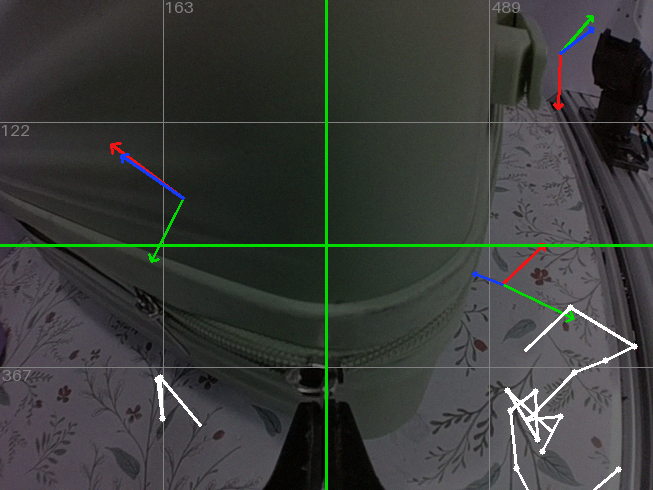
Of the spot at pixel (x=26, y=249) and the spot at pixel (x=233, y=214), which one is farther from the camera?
spot at pixel (x=26, y=249)
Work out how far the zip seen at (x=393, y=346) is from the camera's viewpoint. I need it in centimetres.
8.6
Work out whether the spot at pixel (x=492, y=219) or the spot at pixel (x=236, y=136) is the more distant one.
spot at pixel (x=492, y=219)
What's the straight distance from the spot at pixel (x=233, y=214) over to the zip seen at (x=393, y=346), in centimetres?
5.2
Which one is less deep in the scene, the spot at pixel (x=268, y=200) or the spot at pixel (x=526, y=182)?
spot at pixel (x=268, y=200)
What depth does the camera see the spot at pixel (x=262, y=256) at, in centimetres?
7.2
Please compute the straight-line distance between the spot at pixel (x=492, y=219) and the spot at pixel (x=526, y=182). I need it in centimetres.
8.7
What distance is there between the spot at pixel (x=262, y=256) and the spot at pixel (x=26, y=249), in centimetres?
51.8
